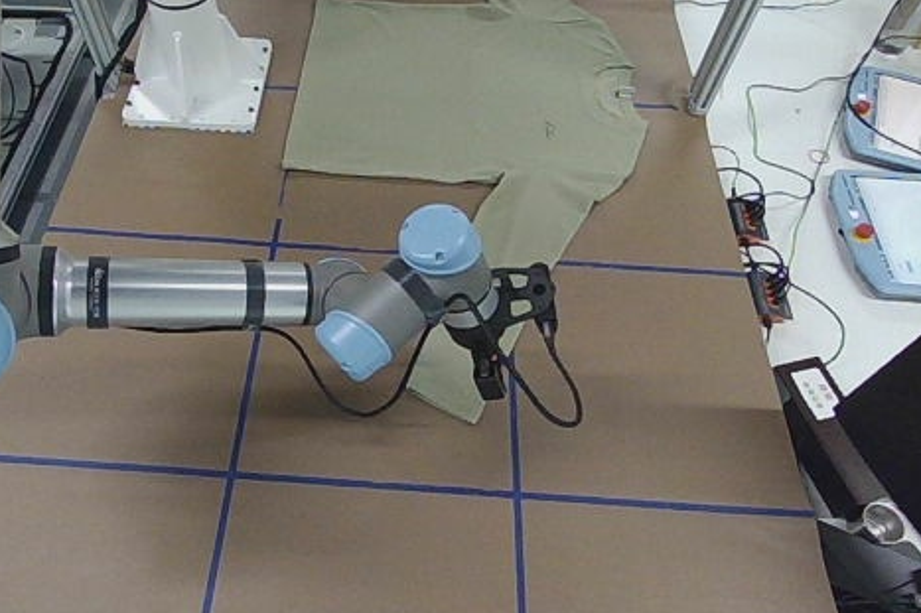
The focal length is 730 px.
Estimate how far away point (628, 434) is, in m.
1.06
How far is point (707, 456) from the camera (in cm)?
103.8
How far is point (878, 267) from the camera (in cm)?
131.7
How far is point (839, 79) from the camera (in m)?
1.65
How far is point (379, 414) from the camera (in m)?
1.07
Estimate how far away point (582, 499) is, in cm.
100.4
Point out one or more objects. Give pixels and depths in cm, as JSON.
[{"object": "orange black connector block", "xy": [750, 221], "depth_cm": 137.6}]
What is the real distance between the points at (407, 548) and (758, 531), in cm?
47.2
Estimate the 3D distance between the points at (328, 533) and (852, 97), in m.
1.45
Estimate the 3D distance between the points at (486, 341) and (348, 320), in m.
0.20
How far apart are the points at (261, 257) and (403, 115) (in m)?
0.43
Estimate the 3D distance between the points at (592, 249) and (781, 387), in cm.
36.0
